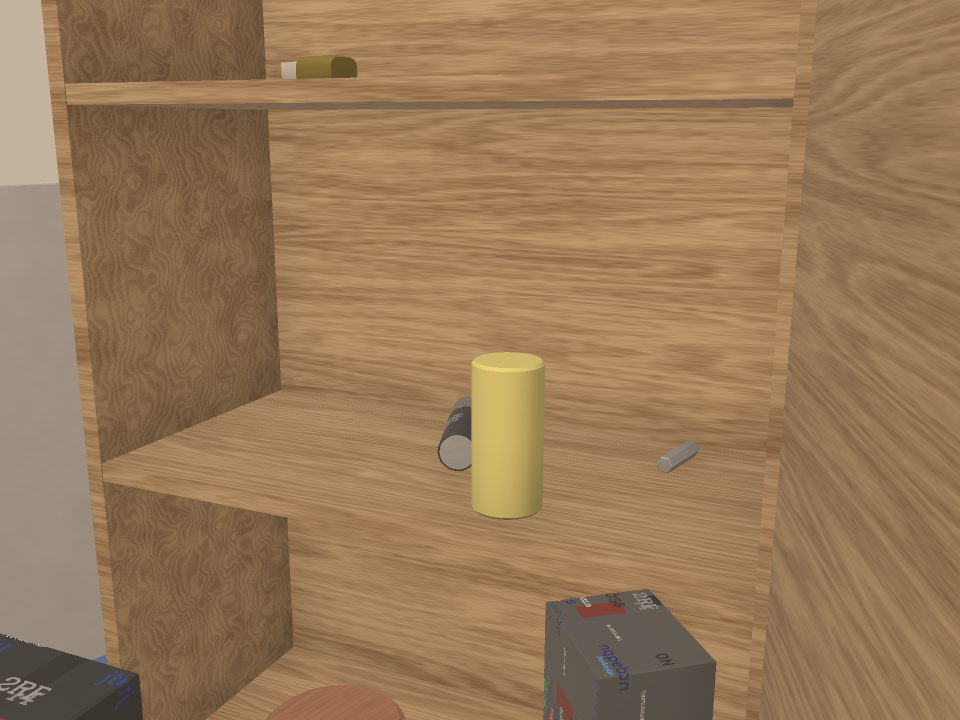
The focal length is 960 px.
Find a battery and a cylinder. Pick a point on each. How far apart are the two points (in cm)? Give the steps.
Battery: at (457, 437), depth ~ 49.9 cm
Cylinder: at (507, 435), depth ~ 43.0 cm
Difference in the image plane ~ 2.5 cm
Depth difference = 49.9 - 43.0 = 6.9 cm
Total distance = sqrt(difference in the image plane**2 + depth difference**2) = sqrt(2.5**2 + 6.9**2) = 7.3 cm
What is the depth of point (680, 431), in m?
0.547
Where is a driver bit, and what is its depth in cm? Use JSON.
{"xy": [677, 456], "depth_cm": 50.6}
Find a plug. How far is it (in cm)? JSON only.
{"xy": [320, 67], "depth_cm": 48.6}
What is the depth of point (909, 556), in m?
0.225
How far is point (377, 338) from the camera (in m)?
0.617
